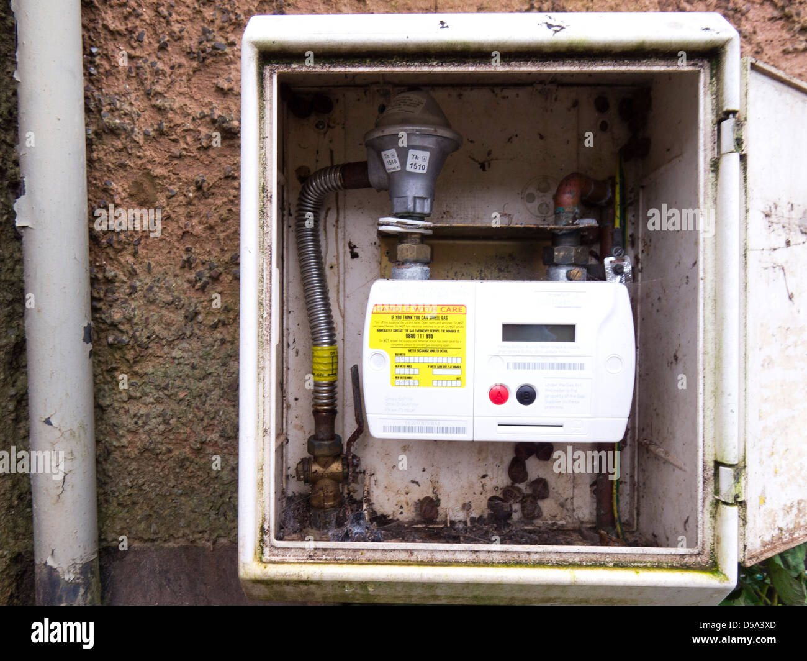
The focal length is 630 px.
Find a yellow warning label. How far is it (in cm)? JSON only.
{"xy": [421, 343], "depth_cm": 56.1}
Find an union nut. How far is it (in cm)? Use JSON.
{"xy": [565, 255], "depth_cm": 60.8}
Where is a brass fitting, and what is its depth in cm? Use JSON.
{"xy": [323, 469], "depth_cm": 63.6}
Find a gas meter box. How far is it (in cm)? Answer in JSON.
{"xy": [498, 360], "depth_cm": 56.1}
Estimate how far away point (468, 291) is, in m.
0.563
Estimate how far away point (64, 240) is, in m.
0.648
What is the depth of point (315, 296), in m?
0.635
